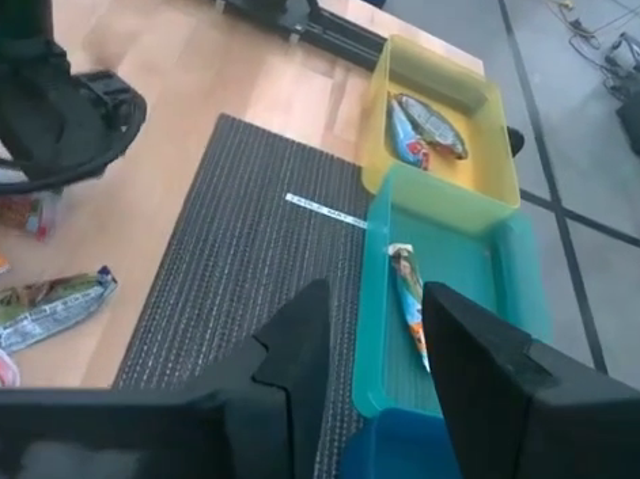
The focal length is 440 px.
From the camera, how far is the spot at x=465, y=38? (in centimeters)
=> 278.8 cm
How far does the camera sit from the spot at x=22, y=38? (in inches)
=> 10.0 in
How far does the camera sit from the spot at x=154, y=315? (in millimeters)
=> 358 mm
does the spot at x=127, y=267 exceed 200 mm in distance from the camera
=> yes
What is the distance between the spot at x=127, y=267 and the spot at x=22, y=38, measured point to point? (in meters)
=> 0.181 m
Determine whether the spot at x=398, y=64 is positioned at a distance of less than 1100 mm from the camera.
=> yes
